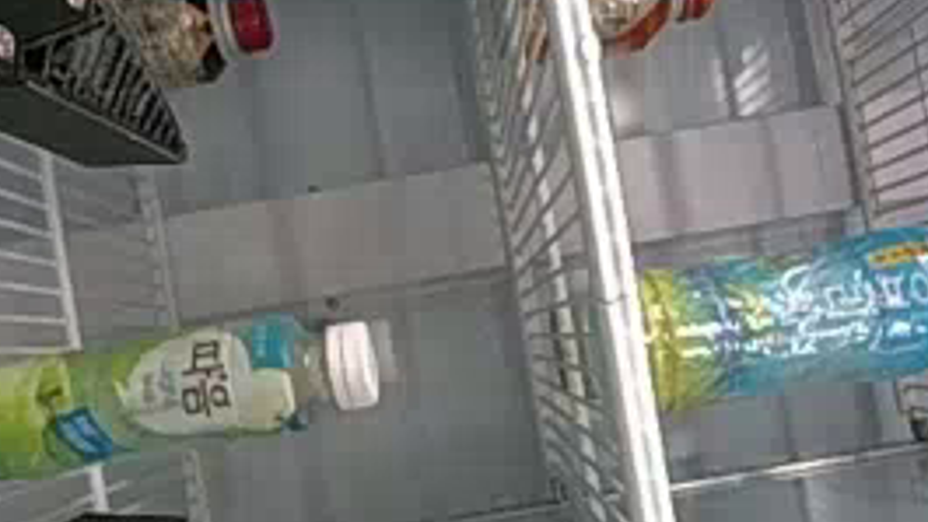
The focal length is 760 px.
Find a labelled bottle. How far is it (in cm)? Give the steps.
Location: (64, 411)
Edge pixels: (161, 337), (181, 443)
Size in pixels = sqrt((181 - 161)^2 + (443 - 337)^2) = 108 px
Actual size ≈ 4.9 cm
Depth = focal length * actual size / size in pixels = 760 * 4.9 / 108 = 34.5 cm
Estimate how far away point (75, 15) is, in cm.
14.7
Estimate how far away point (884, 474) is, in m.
0.525
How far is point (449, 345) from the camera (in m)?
0.619
